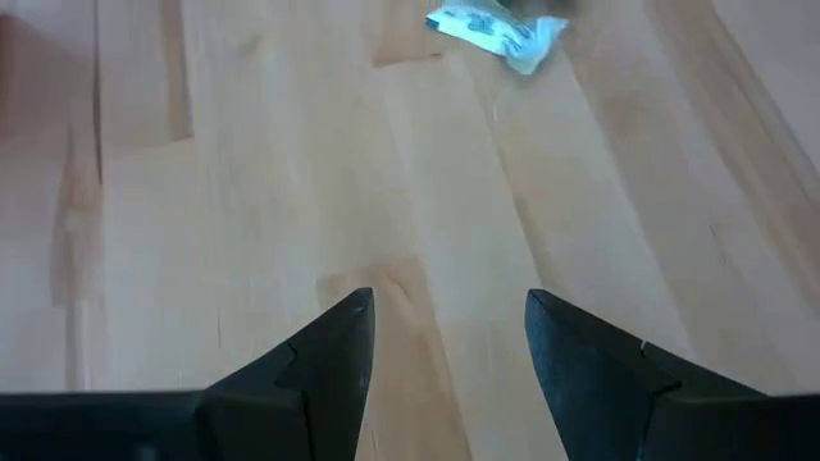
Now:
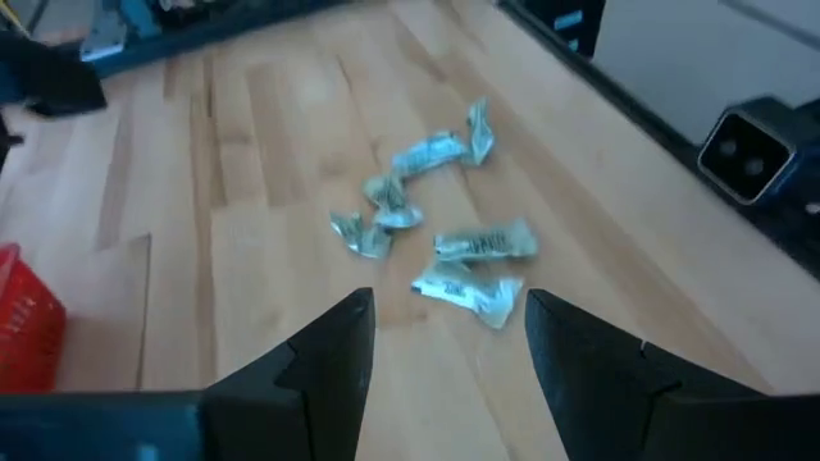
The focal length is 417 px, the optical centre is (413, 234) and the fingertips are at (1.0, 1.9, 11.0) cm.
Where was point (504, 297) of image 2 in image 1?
[539, 40]
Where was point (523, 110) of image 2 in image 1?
out of view
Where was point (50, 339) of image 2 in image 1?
out of view
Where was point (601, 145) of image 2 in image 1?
out of view
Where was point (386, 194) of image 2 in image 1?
out of view
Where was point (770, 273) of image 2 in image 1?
out of view
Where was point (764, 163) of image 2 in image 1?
out of view
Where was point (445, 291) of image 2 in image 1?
[469, 26]
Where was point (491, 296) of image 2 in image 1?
[524, 36]
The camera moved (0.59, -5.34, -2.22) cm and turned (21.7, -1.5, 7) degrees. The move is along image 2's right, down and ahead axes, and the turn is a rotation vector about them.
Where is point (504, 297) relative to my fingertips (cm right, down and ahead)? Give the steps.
In image 1: (539, 40)
Lens distortion: small
Corrected for the turn = (539, 40) rotated by (-21.7, 1.5, -7) degrees = (525, 196)
Parallax in y = 196 - 297 = -101 px
Pixels from centre = 196 - 234 = -38 px
Depth = (focal length * move down - pixels from centre * move ahead) / parallax = (417 * (-5.34) - (-38) * (-2.22)) / (-101) = (-2226.78 - 84.36) / (-101) = -2311.14 / (-101) = 22.9 cm
Right of the camera = (x - centre x) * depth / focal length = (504 - 413) * 22.9 / 417 = 5.0 cm
Down from the camera = (y - centre y) * depth / focal length = (297 - 234) * 22.9 / 417 = 3.5 cm
From the fingertips = (right, down, depth) - fingertips = (5.0, 3.5, 22.9) - (1.0, 1.9, 11.0) = (4.0, 1.6, 11.9) cm
Between the fingers? no
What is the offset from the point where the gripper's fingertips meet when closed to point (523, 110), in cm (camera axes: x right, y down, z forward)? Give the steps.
In image 1: out of view, so can't triangulate
Depth ≈ 32.8 cm
Right of the camera = (x - centre x) * depth / focal length = (523 - 413) * 32.8 / 417 = 8.7 cm
Down from the camera = (y - centre y) * depth / focal length = (110 - 234) * 32.8 / 417 = -9.8 cm
From the fingertips = (right, down, depth) - fingertips = (8.7, -9.8, 32.8) - (1.0, 1.9, 11.0) = (7.7, -11.7, 21.8) cm
Between the fingers? no
